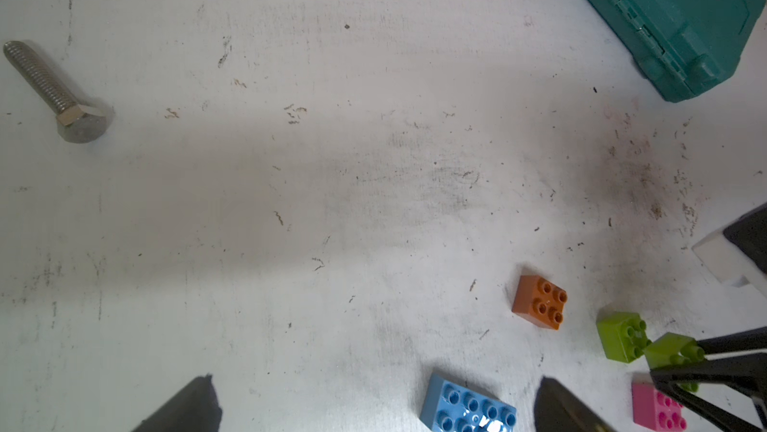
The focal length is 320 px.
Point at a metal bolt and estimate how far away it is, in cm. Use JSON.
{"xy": [80, 121], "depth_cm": 19.1}
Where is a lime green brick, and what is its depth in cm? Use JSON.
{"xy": [622, 328], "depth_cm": 27.8}
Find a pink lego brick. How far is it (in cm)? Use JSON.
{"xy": [658, 410], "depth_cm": 28.0}
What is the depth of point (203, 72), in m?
0.234
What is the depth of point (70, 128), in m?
0.189
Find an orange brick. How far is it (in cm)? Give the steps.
Location: (539, 295)
Endpoints: (534, 323), (546, 280)
Size in the image = √((546 - 534)² + (323 - 280)²) = 45 px
Actual size ≈ 3.5 cm
Depth = focal length × actual size / size in the image = 320 × 3.5 / 45 = 24.9 cm
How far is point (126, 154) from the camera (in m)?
0.211
